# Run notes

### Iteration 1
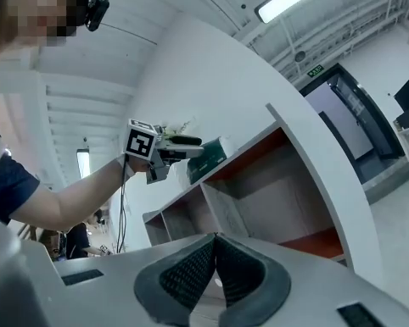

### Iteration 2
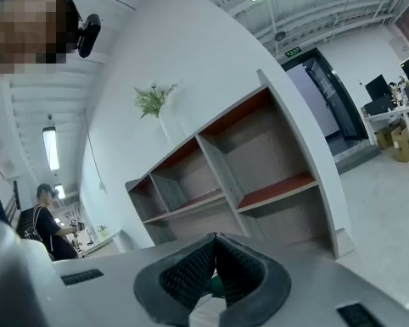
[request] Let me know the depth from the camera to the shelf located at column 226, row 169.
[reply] about 17.5 inches
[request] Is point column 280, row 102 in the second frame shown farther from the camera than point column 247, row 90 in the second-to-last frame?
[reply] nope
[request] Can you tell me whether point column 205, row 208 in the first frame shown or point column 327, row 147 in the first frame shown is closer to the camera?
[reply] point column 327, row 147 in the first frame shown
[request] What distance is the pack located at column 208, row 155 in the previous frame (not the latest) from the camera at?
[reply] about 13.7 inches
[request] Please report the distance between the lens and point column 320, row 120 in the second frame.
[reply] about 103.9 inches
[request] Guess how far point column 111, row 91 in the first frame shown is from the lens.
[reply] about 53.5 inches
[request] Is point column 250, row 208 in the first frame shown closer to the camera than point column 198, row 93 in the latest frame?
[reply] yep
